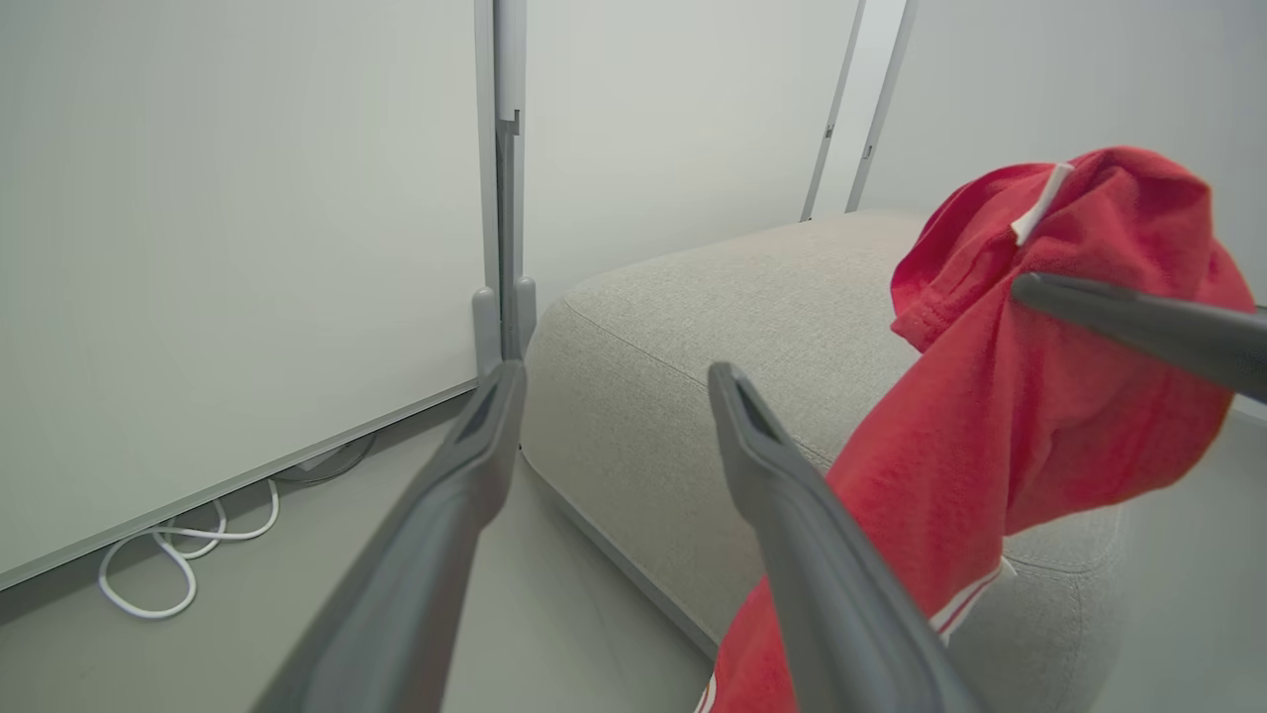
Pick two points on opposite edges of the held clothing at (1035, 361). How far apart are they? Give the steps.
Actual size ≈ 12.4 cm
Opposite edges: (933, 214), (1130, 497)
Size in pixels = √((1130 − 933)² + (497 − 214)²) = 345 px
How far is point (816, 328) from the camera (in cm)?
44.1
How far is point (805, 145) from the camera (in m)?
1.301
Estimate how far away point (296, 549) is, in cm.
58.6
